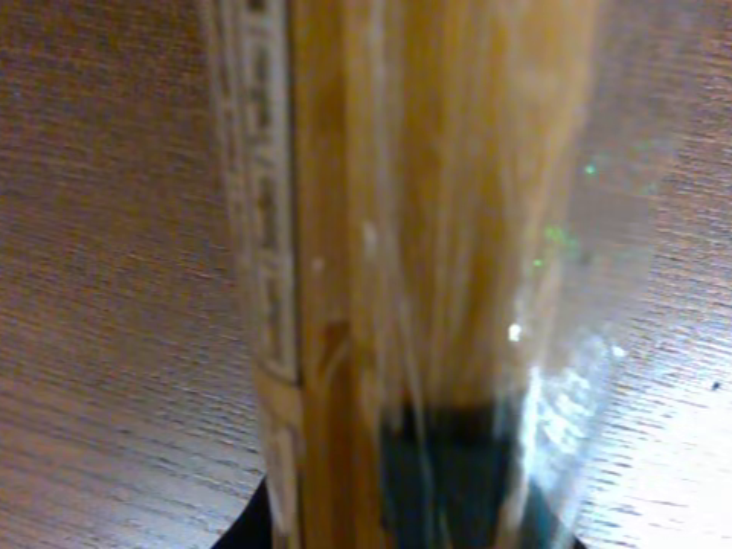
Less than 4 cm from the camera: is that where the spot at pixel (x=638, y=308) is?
No.
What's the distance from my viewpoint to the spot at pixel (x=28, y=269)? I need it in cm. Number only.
11.4
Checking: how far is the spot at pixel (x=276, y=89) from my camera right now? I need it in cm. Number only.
9.4
